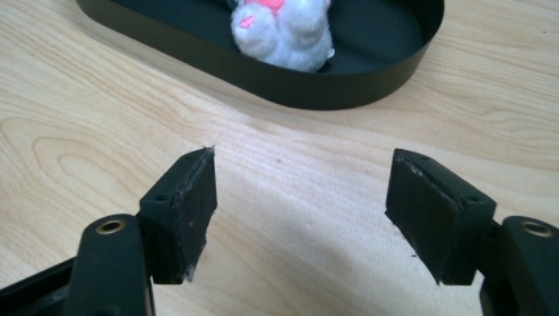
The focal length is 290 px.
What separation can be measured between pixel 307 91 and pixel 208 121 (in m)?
0.060

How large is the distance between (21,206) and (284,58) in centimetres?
15.7

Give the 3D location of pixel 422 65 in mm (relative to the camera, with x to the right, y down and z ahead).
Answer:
(97, -63, 193)

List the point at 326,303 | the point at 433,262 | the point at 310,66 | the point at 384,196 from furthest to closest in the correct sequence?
the point at 310,66 > the point at 384,196 > the point at 326,303 > the point at 433,262

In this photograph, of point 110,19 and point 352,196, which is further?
point 110,19

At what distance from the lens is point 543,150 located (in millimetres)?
159

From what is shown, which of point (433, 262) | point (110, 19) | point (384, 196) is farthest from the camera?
point (110, 19)

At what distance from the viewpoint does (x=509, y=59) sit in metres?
0.196

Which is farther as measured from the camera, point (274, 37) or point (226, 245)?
point (274, 37)

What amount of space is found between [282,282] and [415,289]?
0.058 meters

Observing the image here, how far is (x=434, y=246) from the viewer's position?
2.98 inches

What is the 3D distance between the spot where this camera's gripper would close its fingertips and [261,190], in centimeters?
4.1

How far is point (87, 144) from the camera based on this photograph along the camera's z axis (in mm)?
163

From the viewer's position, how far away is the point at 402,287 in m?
0.125

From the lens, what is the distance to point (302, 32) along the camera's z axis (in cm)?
15.3

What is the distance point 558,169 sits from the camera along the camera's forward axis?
6.04 inches

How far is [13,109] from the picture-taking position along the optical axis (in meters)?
0.176

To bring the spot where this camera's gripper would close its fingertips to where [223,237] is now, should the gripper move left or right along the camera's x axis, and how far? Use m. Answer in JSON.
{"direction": "left", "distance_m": 0.035}

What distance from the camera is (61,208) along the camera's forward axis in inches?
5.65

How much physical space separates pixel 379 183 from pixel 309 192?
37 millimetres

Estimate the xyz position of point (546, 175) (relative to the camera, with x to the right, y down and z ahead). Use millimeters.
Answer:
(142, 10, 151)

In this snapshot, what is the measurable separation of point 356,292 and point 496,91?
15.7cm

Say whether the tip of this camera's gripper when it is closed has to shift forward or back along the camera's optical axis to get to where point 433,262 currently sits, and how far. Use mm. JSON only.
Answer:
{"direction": "back", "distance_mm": 36}

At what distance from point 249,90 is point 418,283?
0.137 meters

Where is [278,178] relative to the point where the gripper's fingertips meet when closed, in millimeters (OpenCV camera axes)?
(-9, 4, 39)

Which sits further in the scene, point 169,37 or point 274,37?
point 169,37

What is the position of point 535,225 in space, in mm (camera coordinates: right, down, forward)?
(57, 15, 64)
